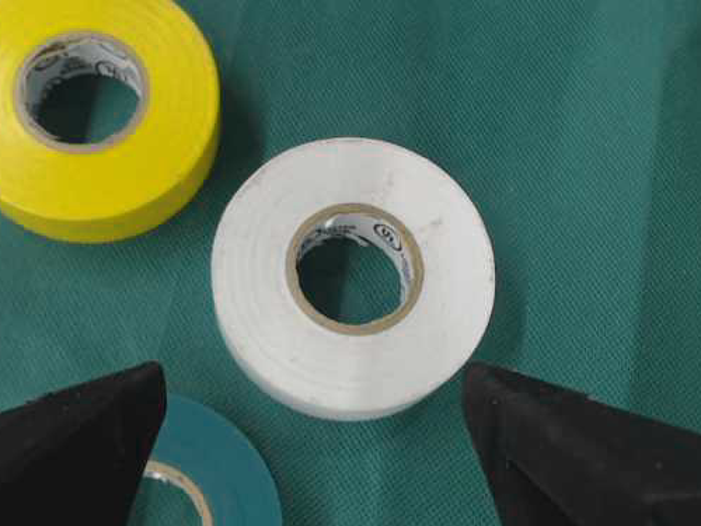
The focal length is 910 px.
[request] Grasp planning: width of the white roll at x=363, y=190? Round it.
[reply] about 7cm
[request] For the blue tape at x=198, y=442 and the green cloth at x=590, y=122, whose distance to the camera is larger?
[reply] the green cloth
